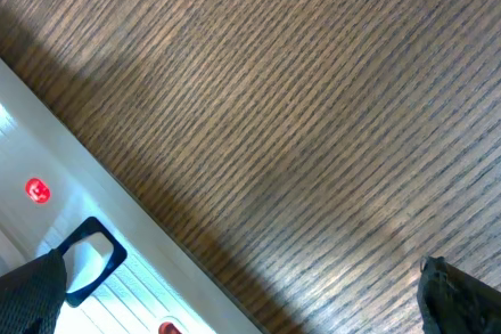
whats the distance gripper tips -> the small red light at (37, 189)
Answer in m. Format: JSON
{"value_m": 0.061}

